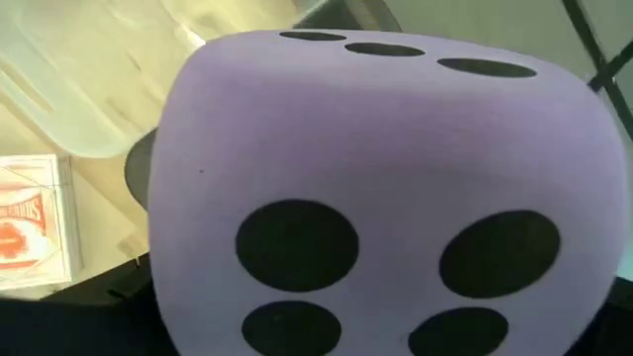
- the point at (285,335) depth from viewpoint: 6 centimetres
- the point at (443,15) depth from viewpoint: 124 centimetres
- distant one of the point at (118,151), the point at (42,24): the point at (42,24)
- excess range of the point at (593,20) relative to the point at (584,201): 140 centimetres
